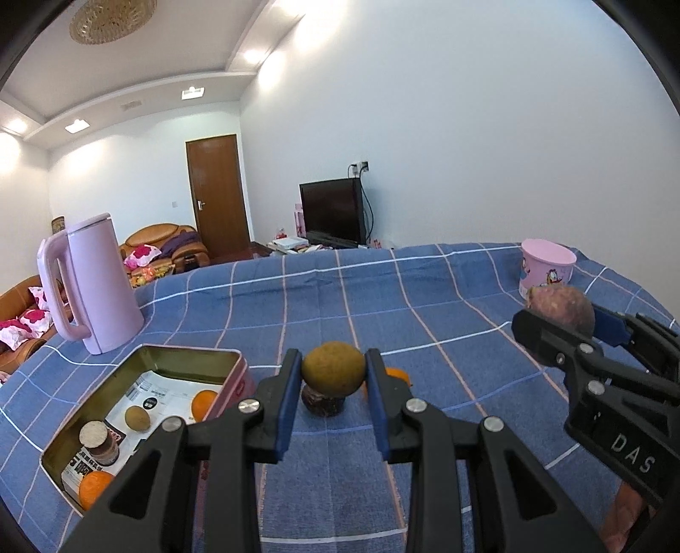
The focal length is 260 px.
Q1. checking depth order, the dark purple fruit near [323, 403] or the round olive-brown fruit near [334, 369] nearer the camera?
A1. It looks like the round olive-brown fruit is nearer.

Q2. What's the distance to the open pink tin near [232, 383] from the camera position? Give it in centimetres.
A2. Roughly 18.6 centimetres from the viewpoint.

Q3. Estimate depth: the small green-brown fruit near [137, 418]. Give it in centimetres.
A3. 16.7 centimetres from the camera.

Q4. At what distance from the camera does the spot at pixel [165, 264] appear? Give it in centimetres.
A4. It's 243.7 centimetres away.

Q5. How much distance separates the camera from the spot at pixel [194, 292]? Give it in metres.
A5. Its depth is about 0.402 metres.

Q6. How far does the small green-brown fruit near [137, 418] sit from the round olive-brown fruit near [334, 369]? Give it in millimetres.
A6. It comes to 209 millimetres.

